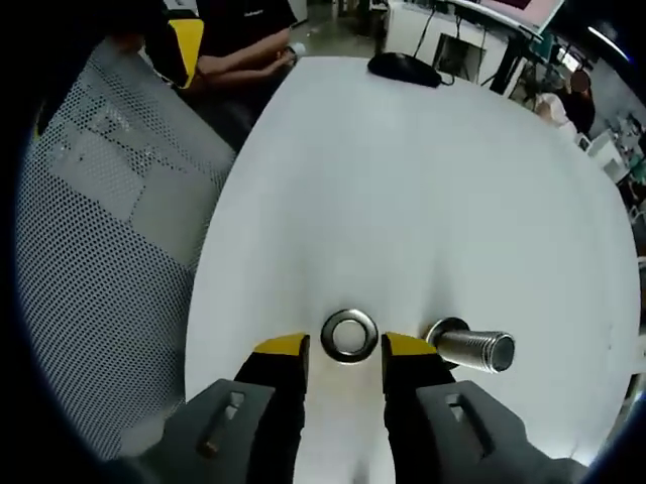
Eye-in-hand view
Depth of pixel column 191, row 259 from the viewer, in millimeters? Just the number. 166
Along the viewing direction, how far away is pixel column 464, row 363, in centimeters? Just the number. 7.9
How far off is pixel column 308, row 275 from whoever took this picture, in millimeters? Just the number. 144
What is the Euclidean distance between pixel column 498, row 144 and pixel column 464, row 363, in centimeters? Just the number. 26.0
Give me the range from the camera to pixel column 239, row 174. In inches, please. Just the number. 7.0
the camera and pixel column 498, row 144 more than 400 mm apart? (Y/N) N
